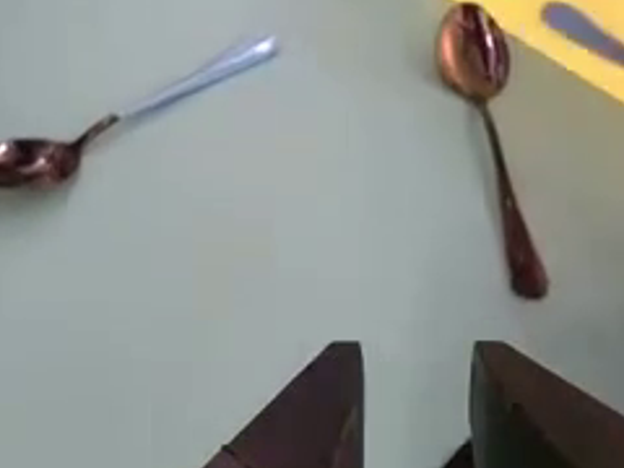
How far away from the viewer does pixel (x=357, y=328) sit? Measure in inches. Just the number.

12.9

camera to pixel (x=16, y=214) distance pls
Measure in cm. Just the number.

34.9

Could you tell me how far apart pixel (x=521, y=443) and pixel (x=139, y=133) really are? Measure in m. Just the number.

0.322

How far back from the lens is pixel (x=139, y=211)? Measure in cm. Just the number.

35.6

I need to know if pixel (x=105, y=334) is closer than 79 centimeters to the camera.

yes

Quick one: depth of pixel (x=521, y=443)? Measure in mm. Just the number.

85

